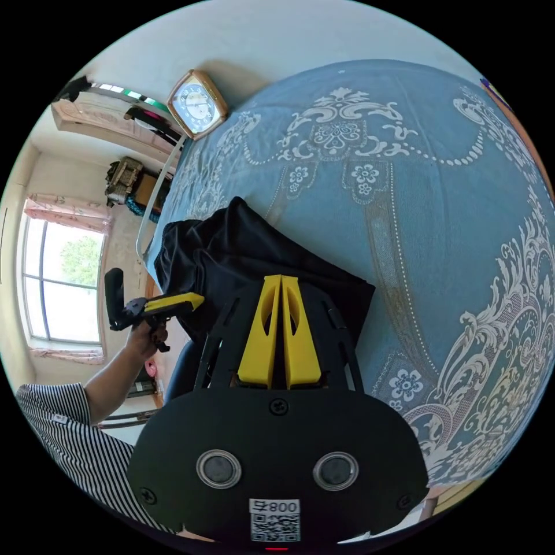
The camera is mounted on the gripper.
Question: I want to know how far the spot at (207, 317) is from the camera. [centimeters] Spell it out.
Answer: forty-one centimetres

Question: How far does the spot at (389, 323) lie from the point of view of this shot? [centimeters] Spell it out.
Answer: nineteen centimetres

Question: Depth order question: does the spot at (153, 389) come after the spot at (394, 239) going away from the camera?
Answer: yes

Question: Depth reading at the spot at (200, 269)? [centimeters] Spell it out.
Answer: forty-four centimetres

